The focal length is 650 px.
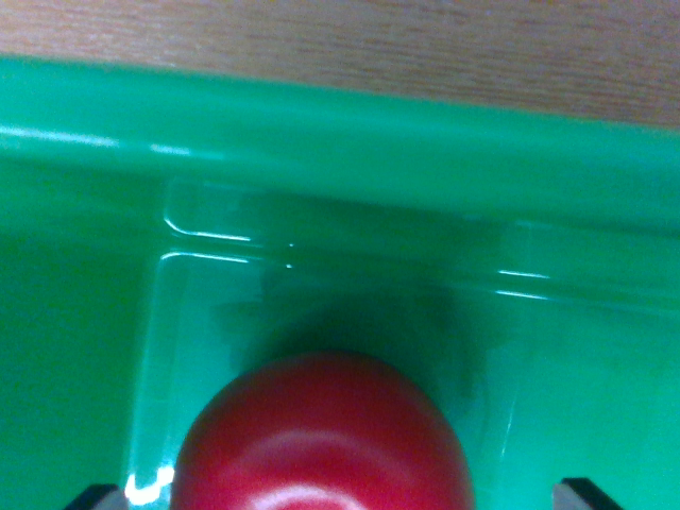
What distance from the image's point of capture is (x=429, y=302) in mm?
204

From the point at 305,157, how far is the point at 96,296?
0.412 ft

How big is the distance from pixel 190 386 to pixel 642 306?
14.3 cm

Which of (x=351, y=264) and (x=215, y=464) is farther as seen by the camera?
(x=351, y=264)

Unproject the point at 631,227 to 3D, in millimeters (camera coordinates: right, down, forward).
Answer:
(35, -4, 79)

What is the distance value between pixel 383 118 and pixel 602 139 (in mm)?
26

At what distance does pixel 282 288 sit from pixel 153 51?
84 mm

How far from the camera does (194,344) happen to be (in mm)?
207

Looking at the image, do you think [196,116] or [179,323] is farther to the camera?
[179,323]

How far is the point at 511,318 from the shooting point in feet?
0.667

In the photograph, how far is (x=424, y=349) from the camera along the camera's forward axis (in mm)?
205

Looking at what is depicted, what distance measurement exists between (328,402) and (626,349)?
107 mm

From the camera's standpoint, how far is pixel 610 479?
207mm

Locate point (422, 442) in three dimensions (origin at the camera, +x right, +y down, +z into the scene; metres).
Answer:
(0.018, 0.042, 0.150)

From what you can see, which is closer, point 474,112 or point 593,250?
point 474,112

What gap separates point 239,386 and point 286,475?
2.8 centimetres

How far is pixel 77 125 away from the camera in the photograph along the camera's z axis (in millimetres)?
76

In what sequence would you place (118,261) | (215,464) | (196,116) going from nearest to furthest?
1. (196,116)
2. (215,464)
3. (118,261)

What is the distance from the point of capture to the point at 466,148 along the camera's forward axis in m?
0.075

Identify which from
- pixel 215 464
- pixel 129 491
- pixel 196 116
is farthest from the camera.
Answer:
pixel 129 491

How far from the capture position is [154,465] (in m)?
0.210

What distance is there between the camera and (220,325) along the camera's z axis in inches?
8.13

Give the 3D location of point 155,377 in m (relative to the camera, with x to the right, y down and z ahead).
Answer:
(-0.060, 0.037, 0.208)
